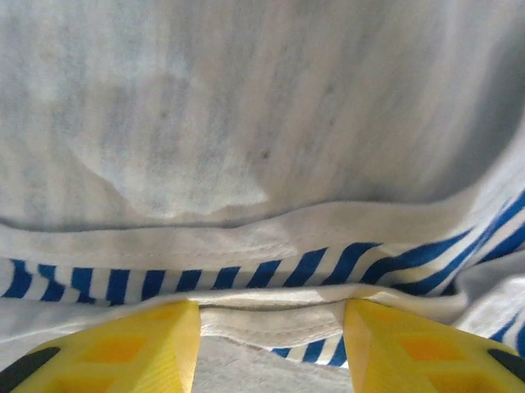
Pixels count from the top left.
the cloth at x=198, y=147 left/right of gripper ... Left
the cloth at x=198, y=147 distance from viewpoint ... 3 inches
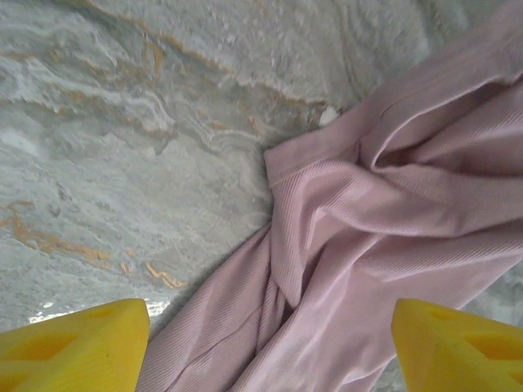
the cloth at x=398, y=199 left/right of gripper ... Right
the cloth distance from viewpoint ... 9 inches
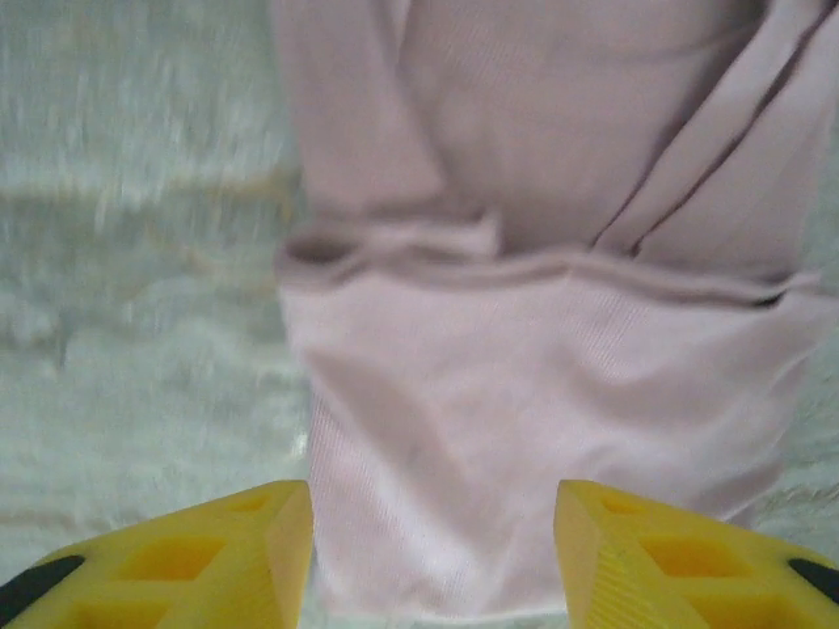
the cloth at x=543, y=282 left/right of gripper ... Right
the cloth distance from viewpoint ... 8 inches
